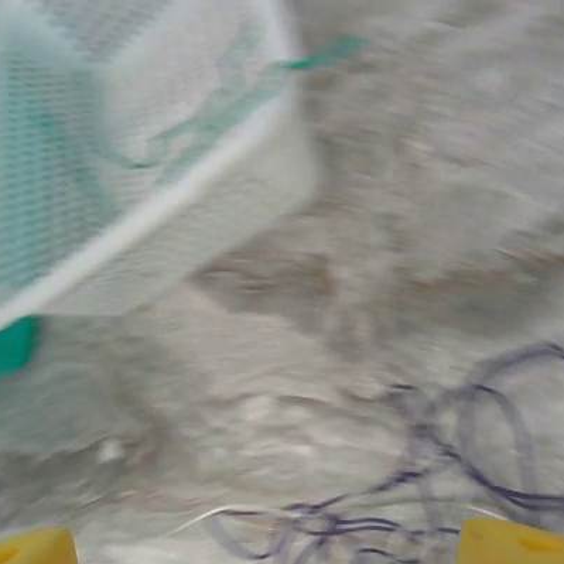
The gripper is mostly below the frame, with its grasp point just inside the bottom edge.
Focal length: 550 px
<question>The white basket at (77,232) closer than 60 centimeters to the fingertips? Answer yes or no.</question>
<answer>Yes</answer>
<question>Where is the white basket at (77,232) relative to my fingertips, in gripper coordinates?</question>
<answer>Left: 14.3 centimeters, then down: 3.7 centimeters, then forward: 36.1 centimeters</answer>
